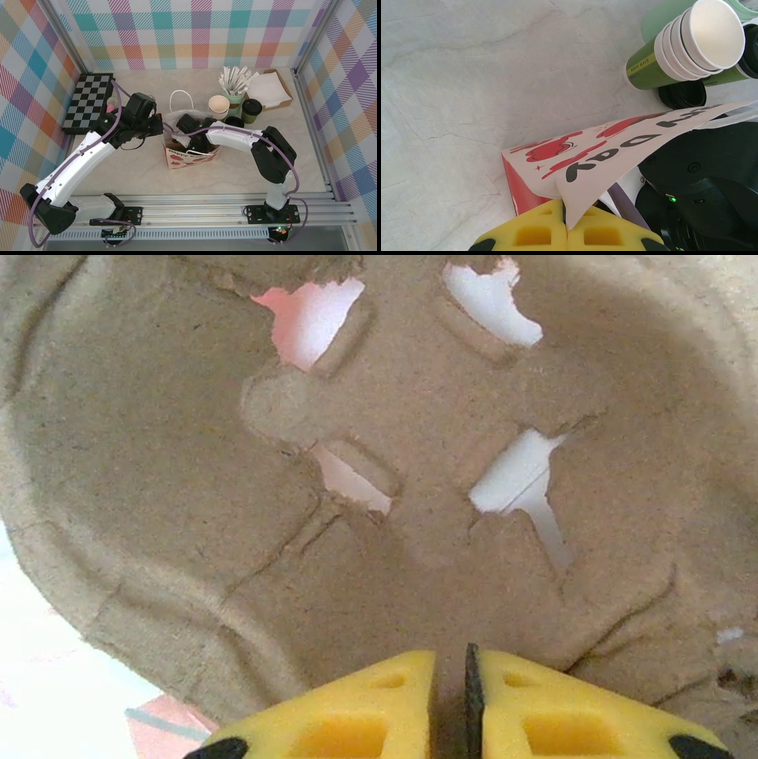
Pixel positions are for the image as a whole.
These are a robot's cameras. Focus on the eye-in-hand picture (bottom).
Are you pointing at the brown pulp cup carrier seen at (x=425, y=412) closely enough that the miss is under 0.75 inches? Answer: Nope
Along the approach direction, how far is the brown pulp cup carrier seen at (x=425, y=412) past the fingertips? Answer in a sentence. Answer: Projected onto the approach axis, the distance from the fingertips to the brown pulp cup carrier seen at (x=425, y=412) comes to 1.8 inches.
